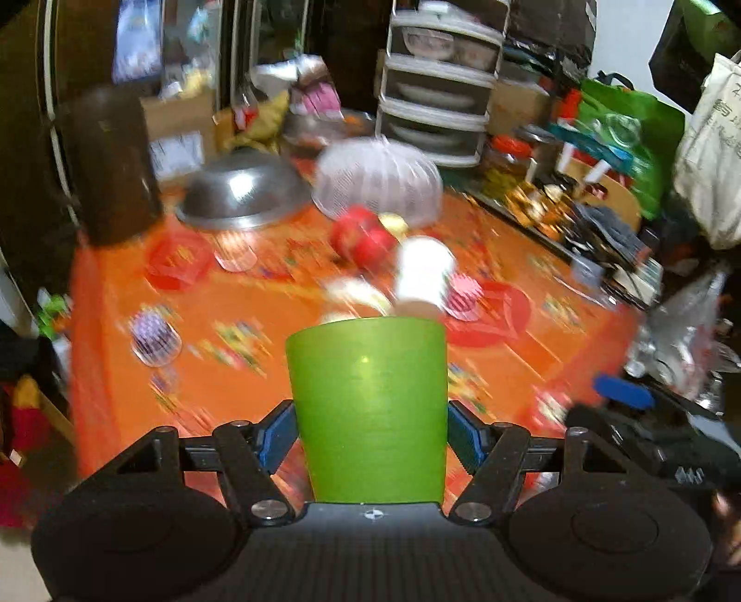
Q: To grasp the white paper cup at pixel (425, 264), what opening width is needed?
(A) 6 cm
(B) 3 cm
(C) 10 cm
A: (A)
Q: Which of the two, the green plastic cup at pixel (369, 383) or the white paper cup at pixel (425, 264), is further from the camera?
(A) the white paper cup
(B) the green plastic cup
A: (A)
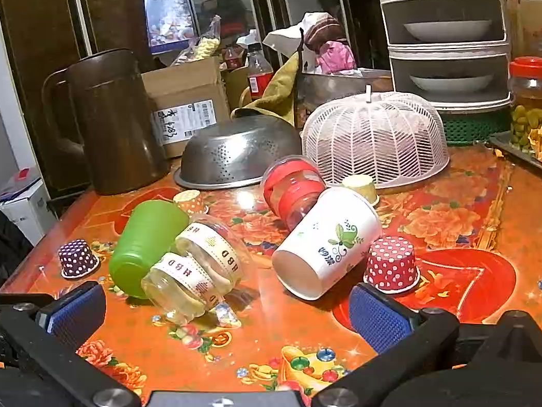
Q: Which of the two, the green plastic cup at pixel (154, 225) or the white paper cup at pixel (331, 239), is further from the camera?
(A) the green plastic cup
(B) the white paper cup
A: (A)
